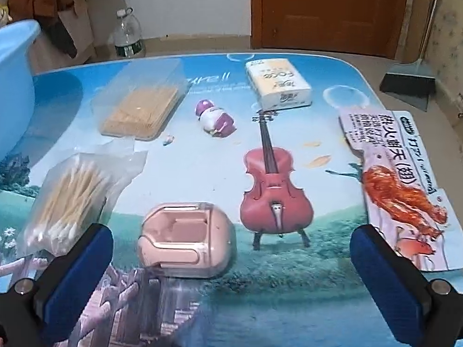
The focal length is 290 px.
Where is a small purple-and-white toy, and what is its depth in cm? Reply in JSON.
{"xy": [218, 124], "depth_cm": 22.0}
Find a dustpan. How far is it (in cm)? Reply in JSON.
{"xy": [412, 82], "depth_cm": 116.1}
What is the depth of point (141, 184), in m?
0.19
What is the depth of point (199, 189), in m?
0.19
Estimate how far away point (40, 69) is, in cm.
110.9
